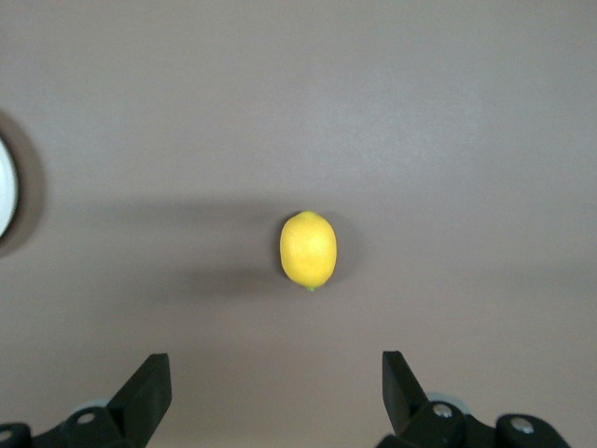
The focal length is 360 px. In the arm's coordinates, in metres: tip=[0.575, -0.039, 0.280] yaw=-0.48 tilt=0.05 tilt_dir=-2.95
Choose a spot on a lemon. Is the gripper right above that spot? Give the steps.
Lemon: pixel (308, 238)
Where the gripper would land: (296, 250)
Gap right in the image ≈ 0.013 m
Gap up in the image ≈ 0.012 m
Image right, in the arm's axes = (cos(yaw), sin(yaw)) = (cos(-0.48), sin(-0.48)) = (0.887, -0.462)
Image up, in the arm's axes = (-sin(yaw), cos(yaw)) = (0.462, 0.887)
Move = gap right * image right + gap up * image up = 0.013 * (0.887, -0.462) + 0.012 * (0.462, 0.887) = (0.017, 0.005) m
Goal = tip + move = (0.575, -0.039) + (0.017, 0.005) = (0.592, -0.034) m
Length of the move = sqrt(0.017^2 + 0.005^2) = 0.018 m
Lined up (within 0.02 m)? 0.018 < 0.02, so yes
